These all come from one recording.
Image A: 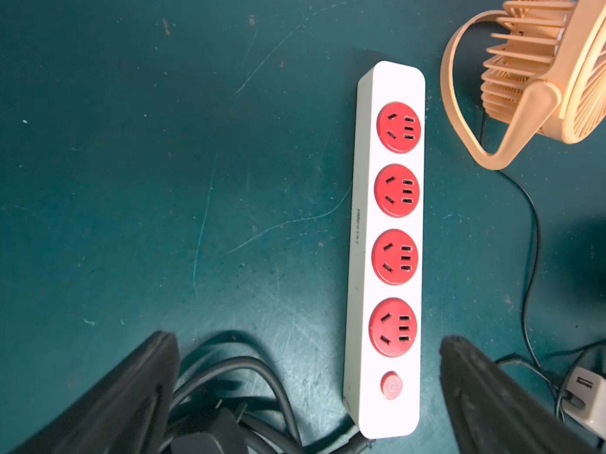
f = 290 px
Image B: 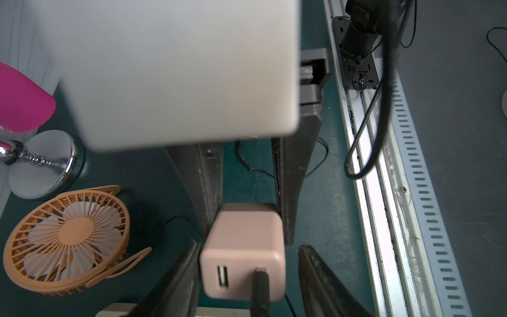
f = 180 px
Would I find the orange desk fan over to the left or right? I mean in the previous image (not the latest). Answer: Right.
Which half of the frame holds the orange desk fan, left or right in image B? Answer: Left.
